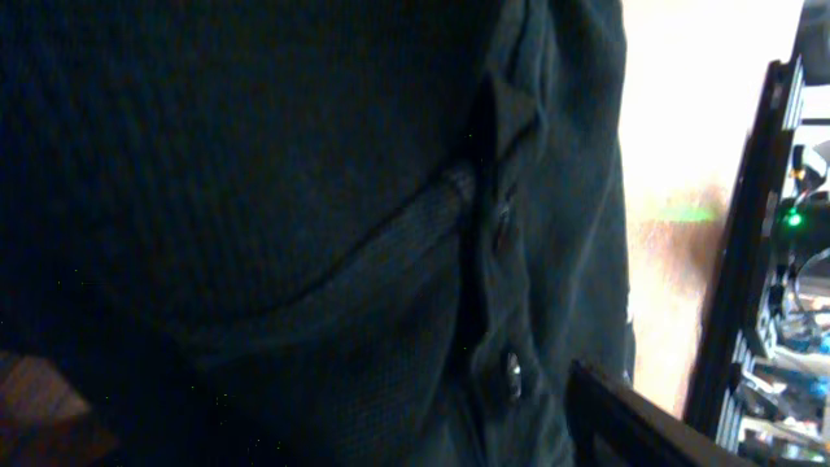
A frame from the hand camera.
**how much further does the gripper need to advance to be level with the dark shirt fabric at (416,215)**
3.8 cm.

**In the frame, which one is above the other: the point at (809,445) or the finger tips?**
The finger tips.

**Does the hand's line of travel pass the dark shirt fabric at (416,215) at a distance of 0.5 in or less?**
No.

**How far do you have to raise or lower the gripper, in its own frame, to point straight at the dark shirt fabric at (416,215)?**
2.5 cm up.

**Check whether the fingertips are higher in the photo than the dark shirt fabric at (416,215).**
No.

